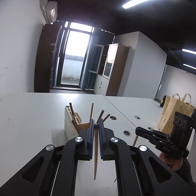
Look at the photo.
Compared to the paper bag at (169, 113), how much farther from the lens is pixel (122, 94)? Pixel (122, 94) is farther by 1.747 m.
checking depth order, pixel (25, 66) or the desk at (34, 114) nearer the camera? The desk at (34, 114) is nearer.
depth from camera for pixel (102, 84) Pixel (102, 84) sits about 2.440 m away.
Estimate, in the real 3D scene, the distance from the paper bag at (169, 113) to the desk at (34, 114). Approximately 0.956 m.
Which is further into the scene, pixel (109, 26) or pixel (130, 110)? Looks like pixel (109, 26).
Would you say pixel (22, 76) sits under 0.6 m away from the camera? Write 1 for yes and 0 for no. 0
